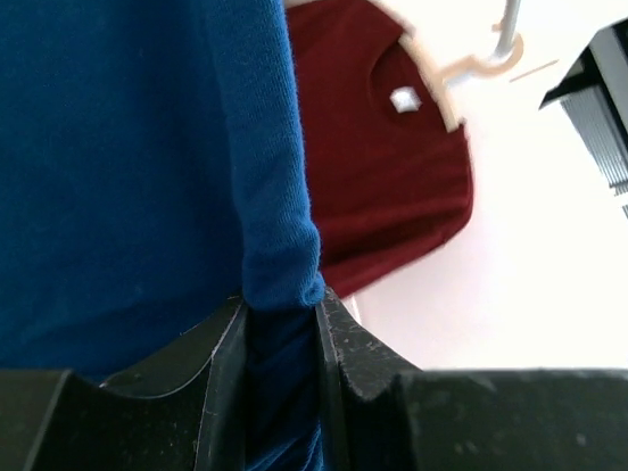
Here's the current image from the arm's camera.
Guess how far the surface at (613,98) is from the lens. [mm] Digits only.
Answer:
3513
Give me the difference in range between the surface at (0,213) and the surface at (353,469), the first being farther. [mm] Digits only.
Answer:
95
Give the 3D distance separating the surface at (180,58) and the surface at (234,411). [mm] Digits only.
Answer:
106
distance the surface at (0,213) and the surface at (69,75)
[mm] Digits only.
Answer:
57
Which one is closer up, the surface at (234,411) or the surface at (180,58)?
Answer:
surface at (234,411)
camera to the surface at (69,75) distance pls
[mm] Digits only.
Answer:
149
Find the depth of the surface at (206,354). [mm] Digits only.
Answer:
85
